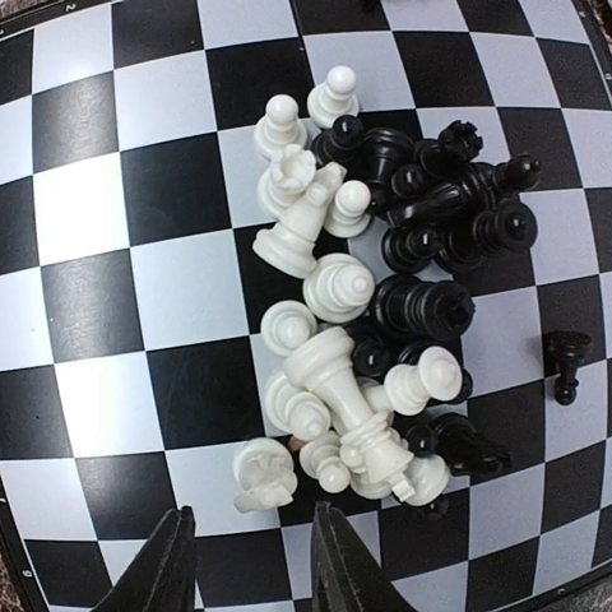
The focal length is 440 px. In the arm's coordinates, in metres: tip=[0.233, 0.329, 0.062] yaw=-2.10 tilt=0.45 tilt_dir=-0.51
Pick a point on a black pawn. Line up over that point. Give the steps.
Black pawn: at (568, 347)
Where the gripper would land: (254, 515)
Offset right in the picture ≈ 0.097 m
Offset up in the picture ≈ 0.040 m
Picture right, in the arm's axes = (cos(yaw), sin(yaw)) = (cos(-2.10), sin(-2.10)) = (-0.505, -0.863)
Picture up, in the arm's axes = (-sin(yaw), cos(yaw)) = (0.863, -0.505)
Move = offset right * picture right + offset up * picture up = 0.097 * (-0.505, -0.863) + 0.040 * (0.863, -0.505) = (-0.014, -0.104) m
Goal = tip + move = (0.233, 0.329) + (-0.014, -0.104) = (0.219, 0.225) m
Distance to move = sqrt((-0.014)^2 + (-0.104)^2) = 0.105 m
Lined up already (within 0.02 m)? 0.105 >= 0.02, so no
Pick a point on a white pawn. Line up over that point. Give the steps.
White pawn: at (333, 98)
Where the gripper would land: (254, 515)
Offset right in the picture ≈ 0.021 m
Offset up in the picture ≈ 0.110 m
Picture right, in the arm's axes = (cos(yaw), sin(yaw)) = (cos(-2.10), sin(-2.10)) = (-0.505, -0.863)
Picture up, in the arm's axes = (-sin(yaw), cos(yaw)) = (0.863, -0.505)
Move = offset right * picture right + offset up * picture up = 0.021 * (-0.505, -0.863) + 0.110 * (0.863, -0.505) = (0.084, -0.074) m
Goal = tip + move = (0.233, 0.329) + (0.084, -0.074) = (0.317, 0.255) m
Distance to move = sqrt(0.084^2 + (-0.074)^2) = 0.112 m
Lined up already (within 0.02 m)? 0.112 >= 0.02, so no
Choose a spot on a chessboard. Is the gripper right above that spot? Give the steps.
Chessboard: at (109, 292)
Where the gripper would land: (254, 515)
Offset right in the picture ≈ -0.044 m
Offset up in the picture ≈ 0.057 m
Picture right, in the arm's axes = (cos(yaw), sin(yaw)) = (cos(-2.10), sin(-2.10)) = (-0.505, -0.863)
Picture up, in the arm's axes = (-sin(yaw), cos(yaw)) = (0.863, -0.505)
Move = offset right * picture right + offset up * picture up = -0.044 * (-0.505, -0.863) + 0.057 * (0.863, -0.505) = (0.071, 0.009) m
Goal = tip + move = (0.233, 0.329) + (0.071, 0.009) = (0.304, 0.338) m
Distance to move = sqrt(0.071^2 + 0.009^2) = 0.072 m
Lined up (within 0.02 m)? 0.072 >= 0.02, so no
